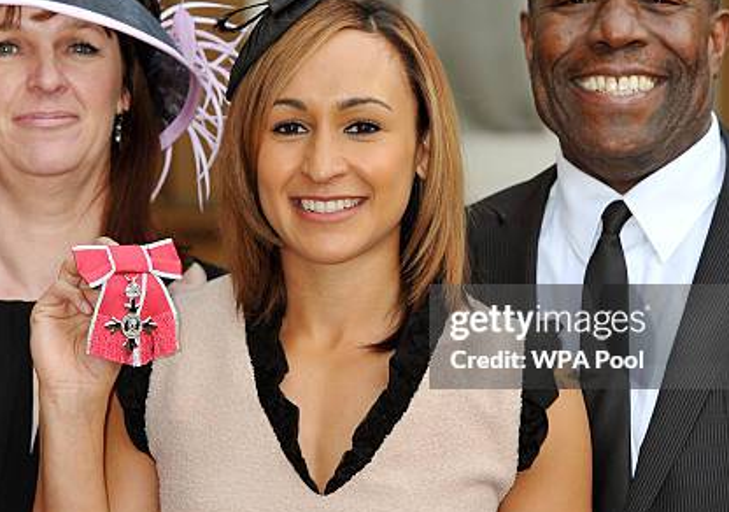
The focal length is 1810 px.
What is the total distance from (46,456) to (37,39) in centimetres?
70

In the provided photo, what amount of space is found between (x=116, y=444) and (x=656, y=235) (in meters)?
0.91

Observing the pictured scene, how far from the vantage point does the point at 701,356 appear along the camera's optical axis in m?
2.75

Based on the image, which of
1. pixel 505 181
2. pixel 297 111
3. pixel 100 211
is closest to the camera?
pixel 297 111

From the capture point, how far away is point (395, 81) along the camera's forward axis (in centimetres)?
255

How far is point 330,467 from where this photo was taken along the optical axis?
8.29ft

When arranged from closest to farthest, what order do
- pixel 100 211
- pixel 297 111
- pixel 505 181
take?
pixel 297 111, pixel 100 211, pixel 505 181

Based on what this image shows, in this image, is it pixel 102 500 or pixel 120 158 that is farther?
pixel 120 158

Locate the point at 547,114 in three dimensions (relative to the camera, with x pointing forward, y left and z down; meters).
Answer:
(3.02, -0.31, -0.24)

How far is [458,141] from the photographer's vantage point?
261cm

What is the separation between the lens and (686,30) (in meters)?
2.89

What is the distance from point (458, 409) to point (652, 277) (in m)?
0.50

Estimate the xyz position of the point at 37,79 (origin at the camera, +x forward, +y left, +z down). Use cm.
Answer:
(285, 52, -28)

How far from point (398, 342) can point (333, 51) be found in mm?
428

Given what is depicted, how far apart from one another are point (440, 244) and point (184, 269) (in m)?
0.59

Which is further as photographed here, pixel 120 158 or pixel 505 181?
pixel 505 181

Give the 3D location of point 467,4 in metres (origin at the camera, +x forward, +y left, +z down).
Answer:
(5.23, -0.30, -0.73)

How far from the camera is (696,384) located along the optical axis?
2722mm

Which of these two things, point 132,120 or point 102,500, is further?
point 132,120

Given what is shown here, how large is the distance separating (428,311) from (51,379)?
0.55m

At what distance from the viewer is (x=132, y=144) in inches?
121

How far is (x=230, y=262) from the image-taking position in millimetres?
2699

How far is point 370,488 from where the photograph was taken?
2.49 meters
